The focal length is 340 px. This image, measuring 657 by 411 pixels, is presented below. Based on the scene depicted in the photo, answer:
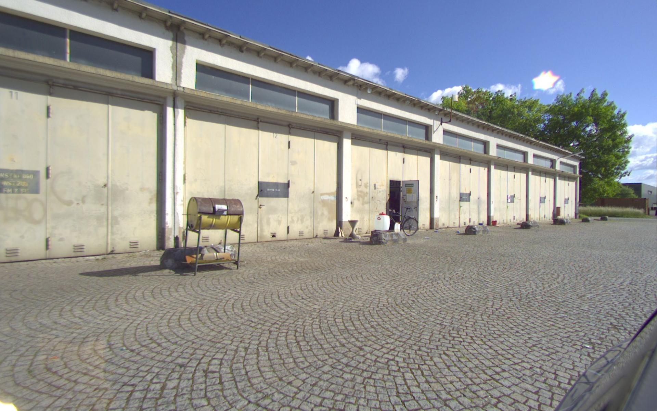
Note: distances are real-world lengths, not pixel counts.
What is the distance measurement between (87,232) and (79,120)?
7.75 ft

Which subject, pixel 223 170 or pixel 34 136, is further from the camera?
pixel 223 170

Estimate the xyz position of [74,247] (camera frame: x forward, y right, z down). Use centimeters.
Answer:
(738, -542, 97)

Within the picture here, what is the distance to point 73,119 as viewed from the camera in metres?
7.34

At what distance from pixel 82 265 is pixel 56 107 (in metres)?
3.24

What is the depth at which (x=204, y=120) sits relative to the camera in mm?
9180

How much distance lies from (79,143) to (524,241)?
13.2 m

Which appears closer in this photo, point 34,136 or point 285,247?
point 34,136

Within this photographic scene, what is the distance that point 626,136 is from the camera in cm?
3254

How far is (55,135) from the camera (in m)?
7.16

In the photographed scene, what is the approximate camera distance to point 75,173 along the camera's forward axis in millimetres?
7382

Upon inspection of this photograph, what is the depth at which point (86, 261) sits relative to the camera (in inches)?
287

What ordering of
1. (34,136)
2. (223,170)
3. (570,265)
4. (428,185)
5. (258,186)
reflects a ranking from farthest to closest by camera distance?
(428,185) → (258,186) → (223,170) → (570,265) → (34,136)

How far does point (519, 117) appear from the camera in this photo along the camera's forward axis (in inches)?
1382

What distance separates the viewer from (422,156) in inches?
618

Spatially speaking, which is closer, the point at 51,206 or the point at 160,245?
the point at 51,206

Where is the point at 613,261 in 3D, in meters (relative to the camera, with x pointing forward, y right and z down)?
(8.28, 7.05, 1.40)

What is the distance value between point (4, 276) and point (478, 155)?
1936 cm

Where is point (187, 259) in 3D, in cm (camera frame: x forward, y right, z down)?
(634, -255, 103)

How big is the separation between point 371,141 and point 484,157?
9.24 meters

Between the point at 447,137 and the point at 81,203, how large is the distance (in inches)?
604

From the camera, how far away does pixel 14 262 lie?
6.76m

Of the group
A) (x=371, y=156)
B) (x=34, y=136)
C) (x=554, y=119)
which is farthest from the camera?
(x=554, y=119)
